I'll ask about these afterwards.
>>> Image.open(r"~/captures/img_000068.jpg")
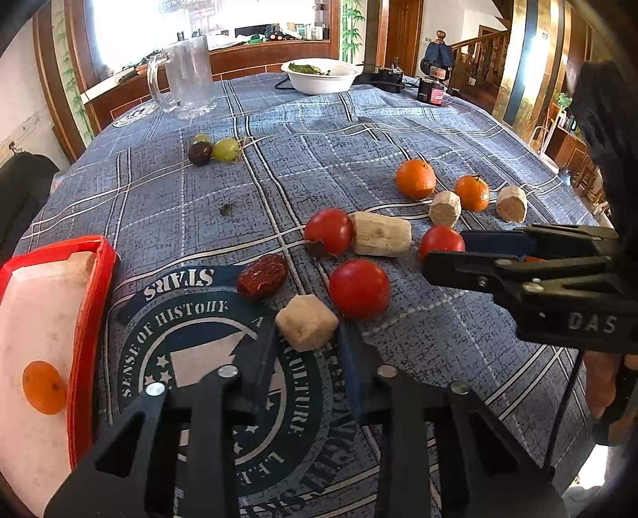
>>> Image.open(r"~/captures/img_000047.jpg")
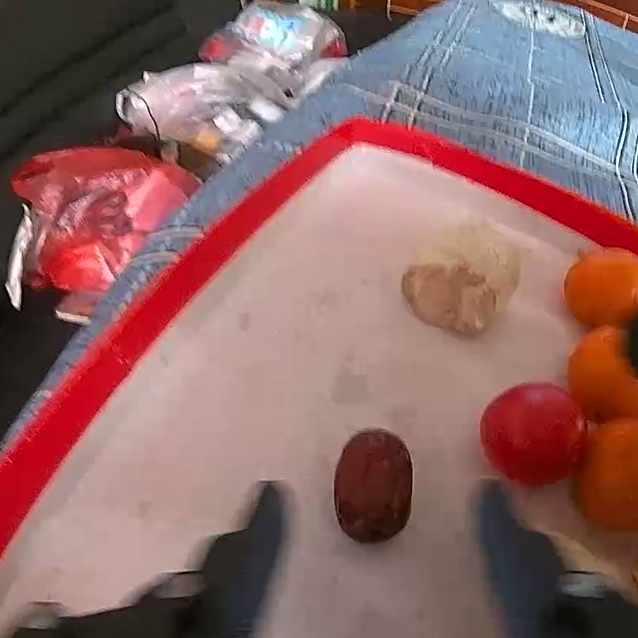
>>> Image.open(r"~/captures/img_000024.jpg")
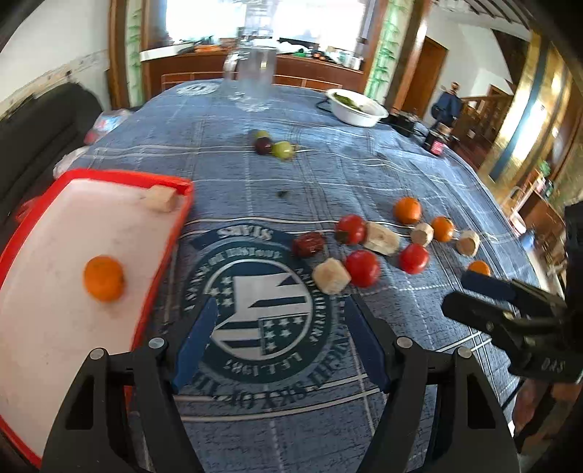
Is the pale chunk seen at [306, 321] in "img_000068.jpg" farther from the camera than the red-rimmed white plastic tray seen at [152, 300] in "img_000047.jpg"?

no

